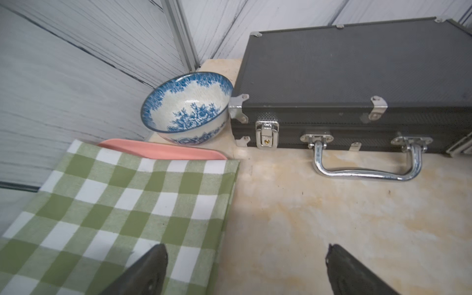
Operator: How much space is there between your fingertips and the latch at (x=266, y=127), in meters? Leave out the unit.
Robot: 0.111
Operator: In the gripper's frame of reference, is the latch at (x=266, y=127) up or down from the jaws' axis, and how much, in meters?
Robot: 0.030 up
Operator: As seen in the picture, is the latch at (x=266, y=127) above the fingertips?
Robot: yes
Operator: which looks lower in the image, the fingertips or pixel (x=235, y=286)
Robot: pixel (x=235, y=286)
